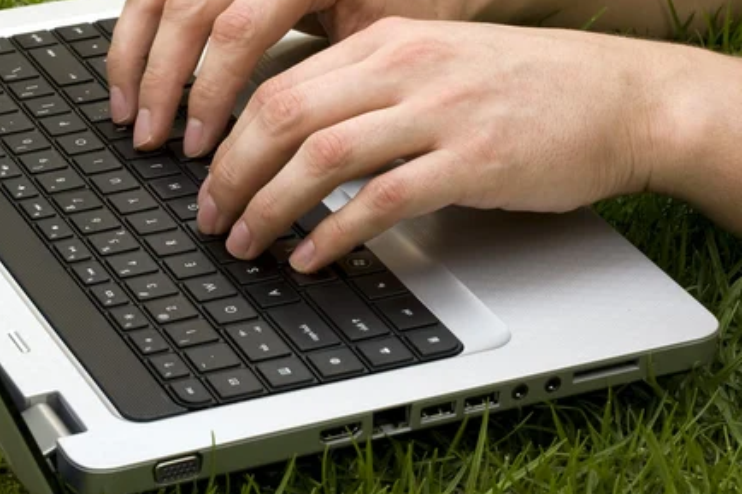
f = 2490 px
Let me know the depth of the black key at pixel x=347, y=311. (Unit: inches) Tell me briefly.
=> Roughly 33.0 inches from the viewpoint.
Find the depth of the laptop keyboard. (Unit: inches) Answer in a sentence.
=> It's 34.6 inches away.
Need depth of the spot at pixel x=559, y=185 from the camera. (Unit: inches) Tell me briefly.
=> 34.4 inches from the camera.
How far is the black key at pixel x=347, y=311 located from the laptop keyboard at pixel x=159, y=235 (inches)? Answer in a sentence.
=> It's about 3.1 inches.
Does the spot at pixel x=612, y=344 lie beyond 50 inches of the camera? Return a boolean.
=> False
